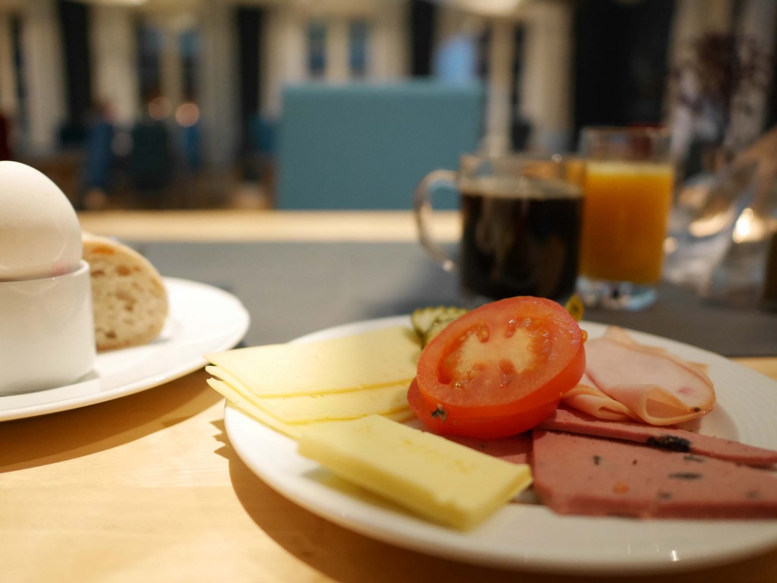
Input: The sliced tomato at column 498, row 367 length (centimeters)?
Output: 7
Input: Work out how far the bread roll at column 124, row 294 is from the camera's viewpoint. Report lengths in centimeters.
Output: 42
